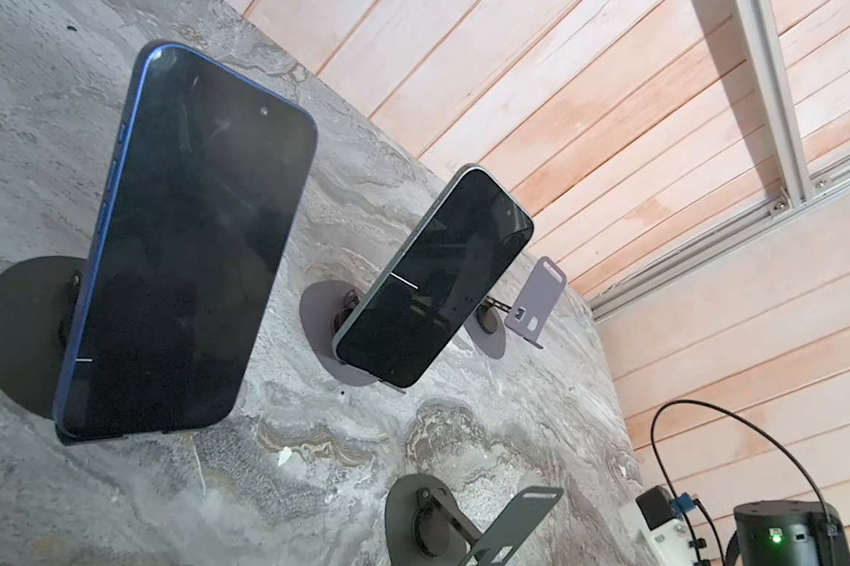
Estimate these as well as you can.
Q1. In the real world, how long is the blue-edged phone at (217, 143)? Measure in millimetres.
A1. Roughly 139 mm

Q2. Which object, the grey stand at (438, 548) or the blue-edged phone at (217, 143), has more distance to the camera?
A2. The grey stand

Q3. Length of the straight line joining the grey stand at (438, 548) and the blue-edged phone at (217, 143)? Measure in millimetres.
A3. Roughly 272 mm

